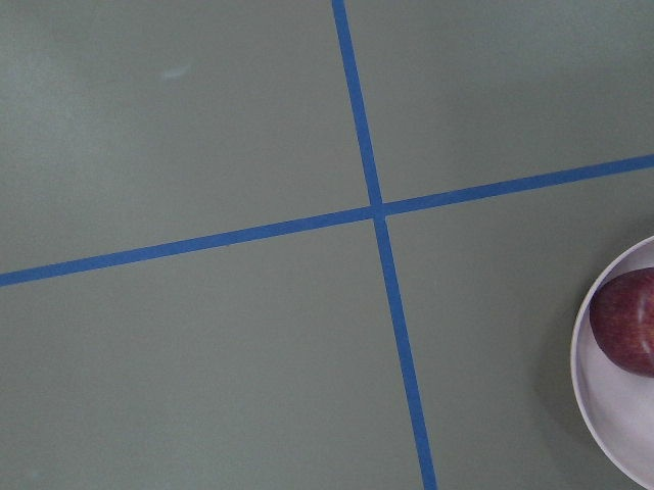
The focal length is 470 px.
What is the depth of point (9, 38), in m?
0.393
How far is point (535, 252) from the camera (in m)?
0.372
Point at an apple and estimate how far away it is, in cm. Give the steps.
Location: (623, 303)
Endpoints: (621, 275), (621, 366)
Size in the image = 366 - 275 = 91 px
True size ≈ 6.4 cm
Depth = focal length × true size / size in the image = 470 × 6.4 / 91 = 33.1 cm
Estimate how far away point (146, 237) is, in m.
0.381
